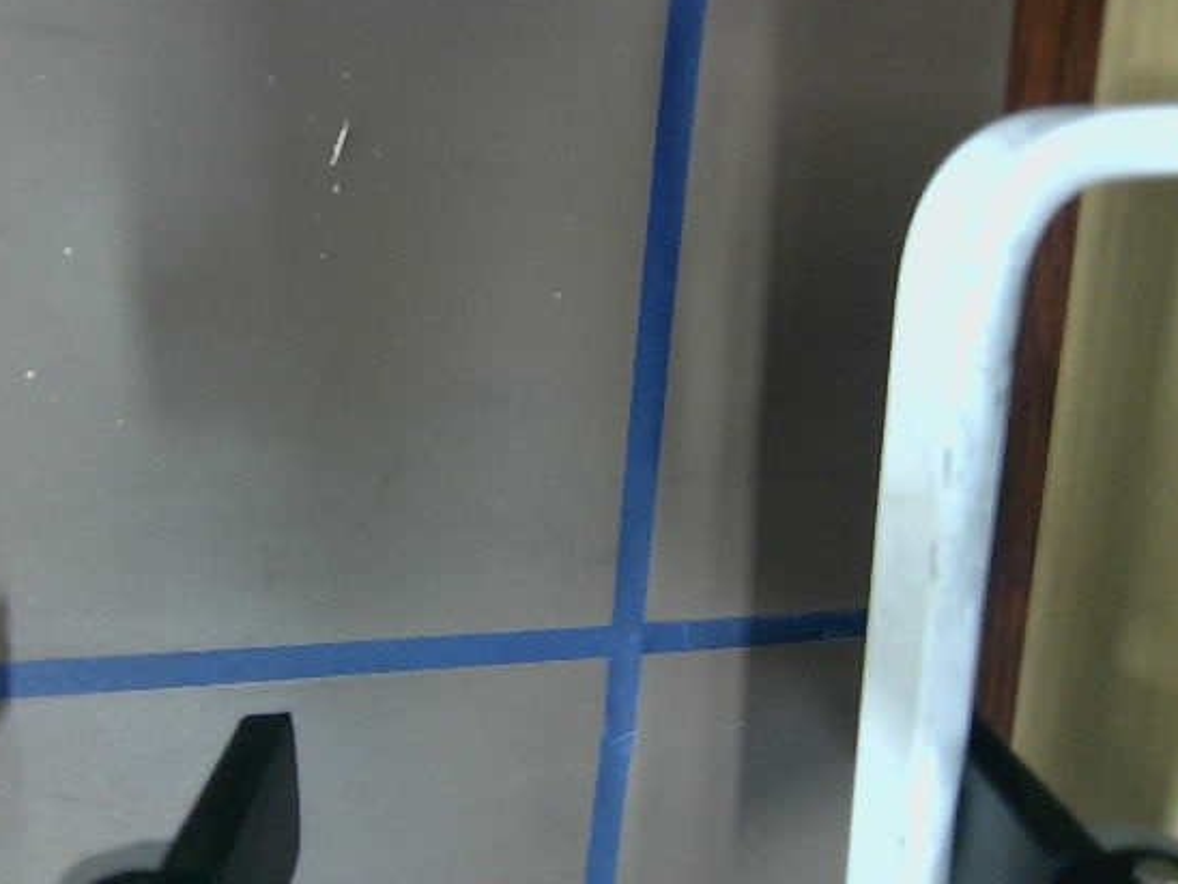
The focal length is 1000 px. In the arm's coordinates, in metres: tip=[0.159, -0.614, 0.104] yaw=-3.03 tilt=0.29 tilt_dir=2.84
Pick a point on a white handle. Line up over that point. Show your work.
White handle: pixel (942, 497)
Spot straight below the gripper: (457, 502)
Gap right in the picture ≈ 0.044 m
Gap up in the picture ≈ 0.042 m
Picture right, in the arm's axes = (cos(yaw), sin(yaw)) = (cos(-3.03), sin(-3.03)) = (-0.994, -0.111)
Picture up, in the arm's axes = (-sin(yaw), cos(yaw)) = (0.111, -0.994)
Move = gap right · picture right + gap up · picture up = 0.044 · (-0.994, -0.111) + 0.042 · (0.111, -0.994) = (-0.039, -0.047) m
Target = tip + move = (0.159, -0.614) + (-0.039, -0.047) = (0.120, -0.661) m
Distance to move = √((-0.039)² + (-0.047)²) = 0.061 m
Lined up to begin with (within 0.02 m)? 0.061 ≥ 0.02, so no
